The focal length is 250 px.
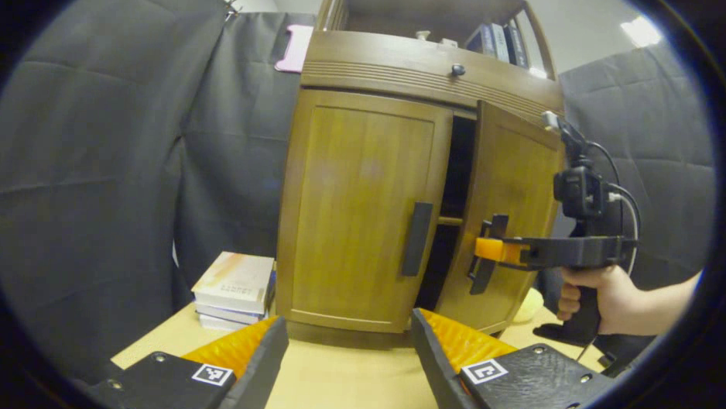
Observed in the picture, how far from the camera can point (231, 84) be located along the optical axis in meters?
0.551

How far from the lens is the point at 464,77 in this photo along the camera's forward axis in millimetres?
282

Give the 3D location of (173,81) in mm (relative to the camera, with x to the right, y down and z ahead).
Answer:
(-507, -373, 442)

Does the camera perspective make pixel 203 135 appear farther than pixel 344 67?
Yes

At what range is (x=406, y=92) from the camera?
287 mm

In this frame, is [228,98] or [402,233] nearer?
[402,233]

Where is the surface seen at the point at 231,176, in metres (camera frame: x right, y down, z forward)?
(-0.367, -0.087, 0.616)

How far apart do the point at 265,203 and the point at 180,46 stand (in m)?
0.599

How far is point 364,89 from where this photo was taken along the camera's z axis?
0.288 m

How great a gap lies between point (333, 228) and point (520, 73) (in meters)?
0.397

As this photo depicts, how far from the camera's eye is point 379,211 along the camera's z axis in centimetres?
31.6

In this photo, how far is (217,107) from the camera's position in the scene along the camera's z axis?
21.95 inches

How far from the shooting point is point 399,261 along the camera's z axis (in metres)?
0.328

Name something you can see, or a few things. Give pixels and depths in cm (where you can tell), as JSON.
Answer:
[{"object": "shoe cabinet", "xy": [420, 167], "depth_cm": 30.7}, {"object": "pale wooden table", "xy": [347, 392]}]

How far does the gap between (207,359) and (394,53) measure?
0.385 meters

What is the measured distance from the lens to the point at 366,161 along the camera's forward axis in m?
0.305

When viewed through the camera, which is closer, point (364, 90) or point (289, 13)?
point (364, 90)

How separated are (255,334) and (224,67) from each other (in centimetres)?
76.0
